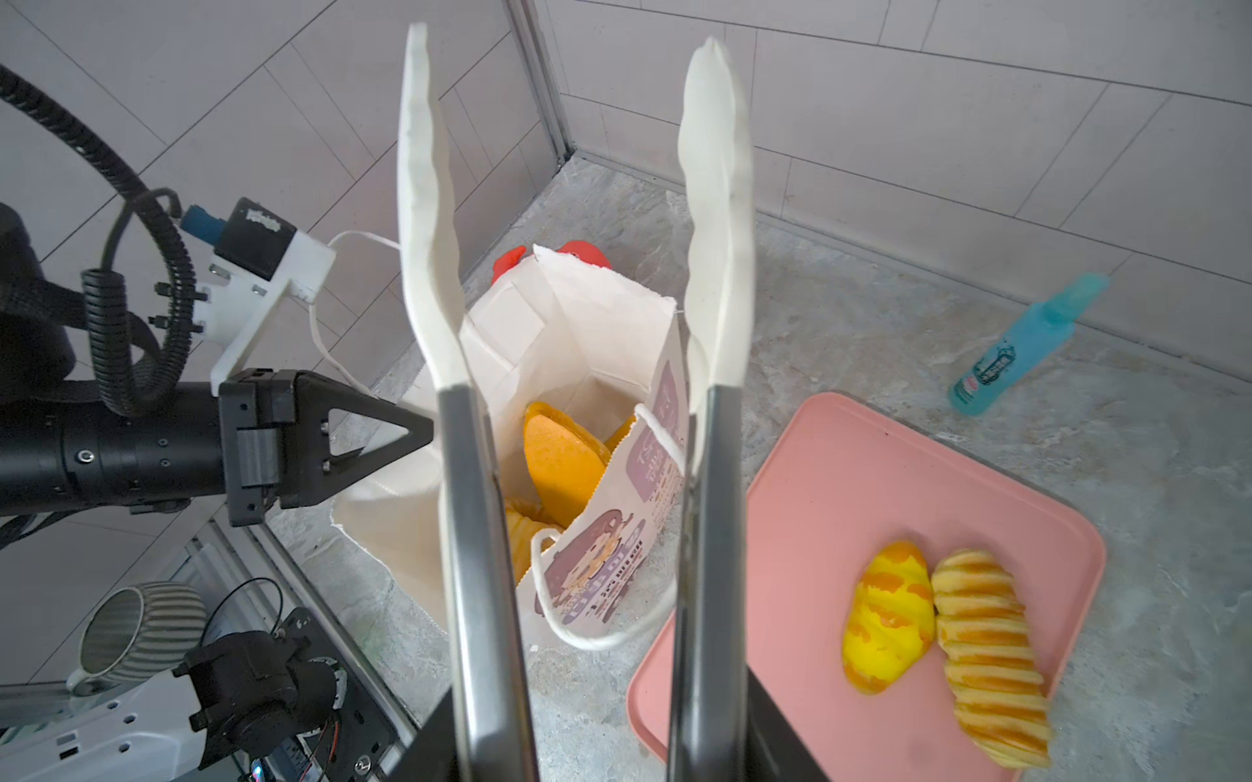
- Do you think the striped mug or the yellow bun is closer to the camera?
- the yellow bun
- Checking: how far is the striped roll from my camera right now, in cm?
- 33.3 centimetres
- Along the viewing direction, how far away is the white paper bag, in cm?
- 34.6 centimetres
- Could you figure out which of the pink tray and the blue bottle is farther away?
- the pink tray
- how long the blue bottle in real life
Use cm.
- 16.2 centimetres
